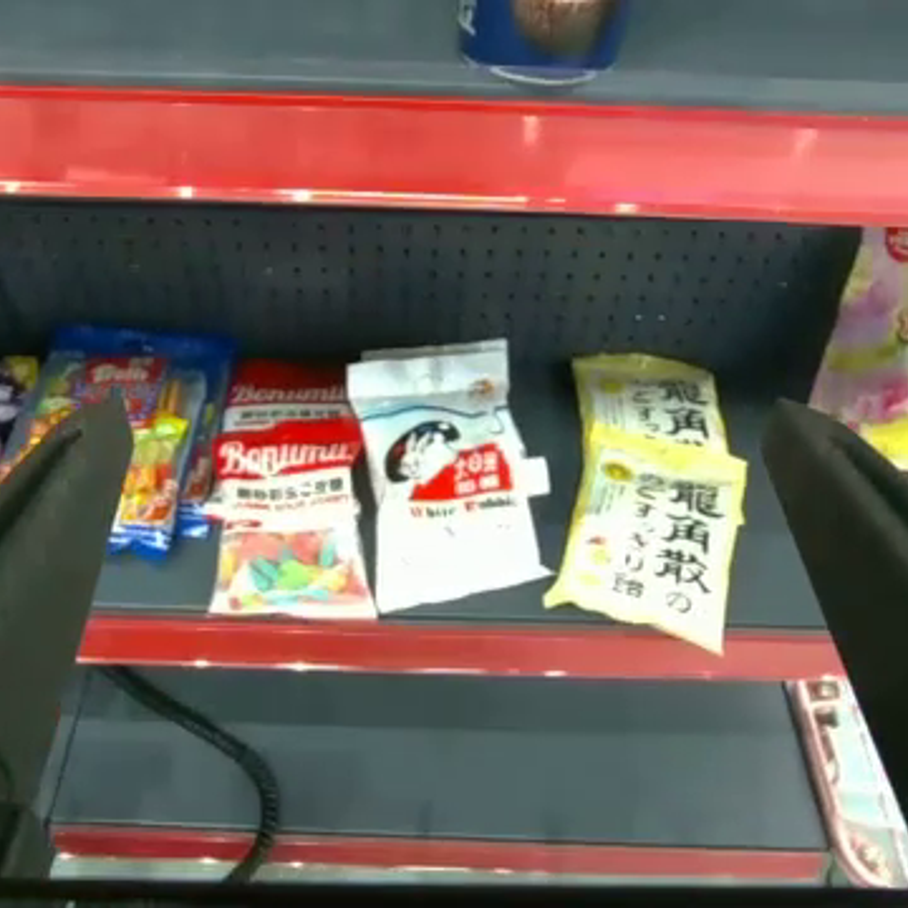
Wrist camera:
Question: What's the minimum gripper opening that fits around the yellow packet near [644, 576], in centimeters?
Answer: 12.7 cm

Question: Can you tell me whether the blue canister near [543, 41] or the white packet near [452, 475] is closer to the camera?
Answer: the blue canister

Question: Calculate the distance from the yellow packet near [644, 576] to the blue canister near [543, 41]. Use centimeters.
Answer: 44.1 cm

